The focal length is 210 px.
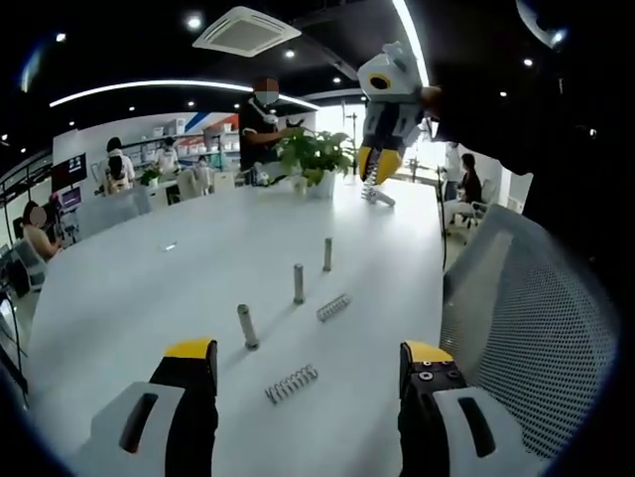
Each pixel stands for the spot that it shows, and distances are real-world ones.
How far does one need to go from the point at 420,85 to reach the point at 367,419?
1.245 ft

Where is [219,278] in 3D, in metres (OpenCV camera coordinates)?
(-0.164, 0.056, 0.332)

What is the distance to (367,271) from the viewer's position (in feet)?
1.178

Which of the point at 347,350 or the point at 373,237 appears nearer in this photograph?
the point at 347,350

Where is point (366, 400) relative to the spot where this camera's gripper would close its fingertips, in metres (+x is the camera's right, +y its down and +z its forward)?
(0.043, 0.082, 0.033)

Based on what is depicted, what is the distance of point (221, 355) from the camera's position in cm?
19.2

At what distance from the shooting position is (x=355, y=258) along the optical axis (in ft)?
1.323

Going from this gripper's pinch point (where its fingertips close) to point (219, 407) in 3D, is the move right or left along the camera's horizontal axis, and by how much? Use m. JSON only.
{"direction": "left", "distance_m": 0.090}

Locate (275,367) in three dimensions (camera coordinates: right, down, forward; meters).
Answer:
(-0.041, 0.123, 0.186)

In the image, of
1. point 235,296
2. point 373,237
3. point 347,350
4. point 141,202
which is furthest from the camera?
point 141,202

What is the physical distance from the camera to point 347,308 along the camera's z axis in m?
0.273

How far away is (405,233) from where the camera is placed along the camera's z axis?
53.9 cm

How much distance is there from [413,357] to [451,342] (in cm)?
18.6

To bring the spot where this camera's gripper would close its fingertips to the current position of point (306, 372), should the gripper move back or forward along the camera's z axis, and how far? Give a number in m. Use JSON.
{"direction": "forward", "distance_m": 0.066}

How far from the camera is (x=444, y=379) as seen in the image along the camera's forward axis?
0.205 feet

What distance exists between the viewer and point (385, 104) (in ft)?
0.782

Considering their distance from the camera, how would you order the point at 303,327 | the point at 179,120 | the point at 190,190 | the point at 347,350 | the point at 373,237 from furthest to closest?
1. the point at 179,120
2. the point at 190,190
3. the point at 373,237
4. the point at 303,327
5. the point at 347,350

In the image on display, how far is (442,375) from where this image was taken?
6.5 cm

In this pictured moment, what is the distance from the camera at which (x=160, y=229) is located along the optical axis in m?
0.576

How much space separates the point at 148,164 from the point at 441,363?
510.8 centimetres

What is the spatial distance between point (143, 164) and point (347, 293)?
4.981 metres

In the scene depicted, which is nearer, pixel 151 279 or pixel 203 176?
pixel 151 279

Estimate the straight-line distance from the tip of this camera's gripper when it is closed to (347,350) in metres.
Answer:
0.112

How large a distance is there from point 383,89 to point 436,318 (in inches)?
12.34

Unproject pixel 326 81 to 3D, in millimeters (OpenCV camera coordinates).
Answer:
(296, -4190, 4176)

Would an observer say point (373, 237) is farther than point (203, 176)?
No

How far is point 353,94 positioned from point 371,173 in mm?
6148
